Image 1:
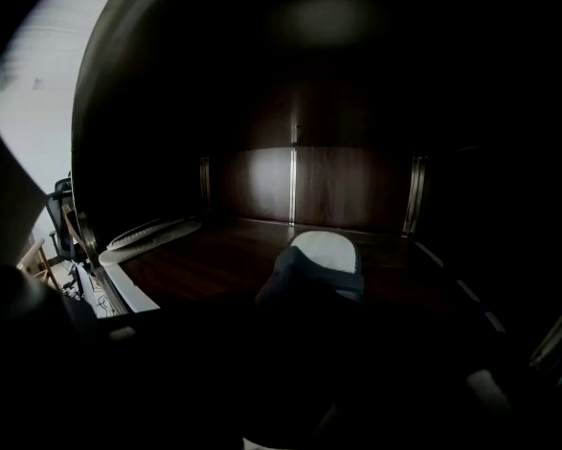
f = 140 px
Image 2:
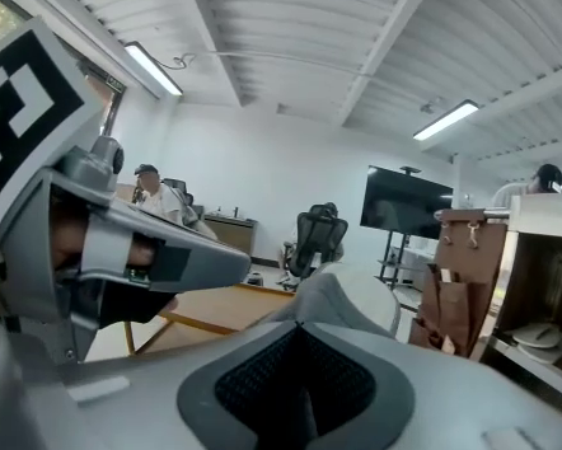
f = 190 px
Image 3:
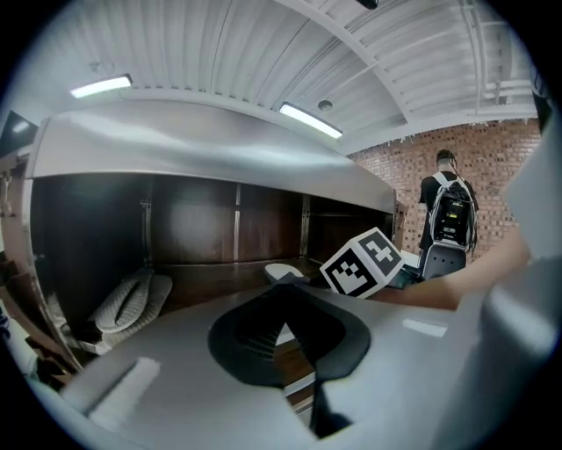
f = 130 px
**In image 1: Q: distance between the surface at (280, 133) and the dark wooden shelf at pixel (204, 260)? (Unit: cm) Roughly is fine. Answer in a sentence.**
A string stretched from the surface at (280, 133) to the dark wooden shelf at pixel (204, 260) would measure 38cm.

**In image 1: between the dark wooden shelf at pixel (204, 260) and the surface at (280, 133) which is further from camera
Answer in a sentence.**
As for the dark wooden shelf at pixel (204, 260) and the surface at (280, 133), the farther away is the surface at (280, 133).

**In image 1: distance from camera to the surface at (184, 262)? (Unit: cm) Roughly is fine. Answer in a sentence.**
Measured from the camera, the surface at (184, 262) is 22cm away.

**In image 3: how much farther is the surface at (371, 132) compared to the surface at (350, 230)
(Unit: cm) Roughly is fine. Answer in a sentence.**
The surface at (371, 132) is more remote from the camera than the surface at (350, 230) by 160cm.

